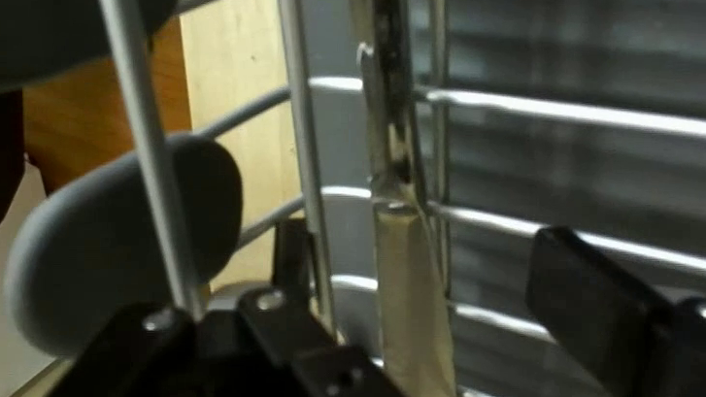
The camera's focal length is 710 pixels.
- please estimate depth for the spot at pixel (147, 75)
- 10.4 centimetres.
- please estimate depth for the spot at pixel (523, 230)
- 19.1 centimetres.
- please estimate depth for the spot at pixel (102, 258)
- 13.2 centimetres.
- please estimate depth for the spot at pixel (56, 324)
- 12.9 centimetres.
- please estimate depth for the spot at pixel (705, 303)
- 13.1 centimetres.
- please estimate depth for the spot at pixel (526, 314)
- 21.9 centimetres.
